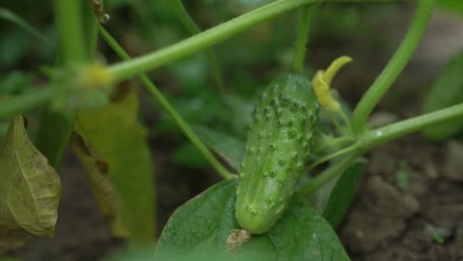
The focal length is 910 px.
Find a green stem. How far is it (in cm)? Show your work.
Location: (170, 109)
Opposite edges: (100, 27), (229, 178)
Apparent size = sqrt((229 - 100)**2 + (178 - 27)**2) = 199 px
Real size ~ 9.6 cm
Distance from the camera = focal length * real size / apparent size = 910 * 9.6 / 199 = 43.9 cm
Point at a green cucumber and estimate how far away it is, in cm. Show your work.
Location: (275, 151)
Opposite edges: (250, 232), (298, 75)
Apparent size = sqrt((298 - 250)**2 + (232 - 75)**2) = 164 px
Real size ~ 7.6 cm
Distance from the camera = focal length * real size / apparent size = 910 * 7.6 / 164 = 42.2 cm
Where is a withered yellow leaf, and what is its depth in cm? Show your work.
Location: (122, 159)
Opposite edges: (110, 98), (147, 241)
Apparent size = sqrt((147 - 110)**2 + (241 - 98)**2) = 148 px
Real size ~ 8.6 cm
Distance from the camera = focal length * real size / apparent size = 910 * 8.6 / 148 = 52.9 cm
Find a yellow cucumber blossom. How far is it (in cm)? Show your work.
Location: (325, 84)
Opposite edges: (323, 107), (337, 58)
Apparent size = sqrt((337 - 323)**2 + (107 - 58)**2) = 51 px
Real size ~ 2.5 cm
Distance from the camera = focal length * real size / apparent size = 910 * 2.5 / 51 = 44.6 cm
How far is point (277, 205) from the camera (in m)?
0.411
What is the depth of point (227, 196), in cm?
43.8
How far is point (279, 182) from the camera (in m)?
0.412
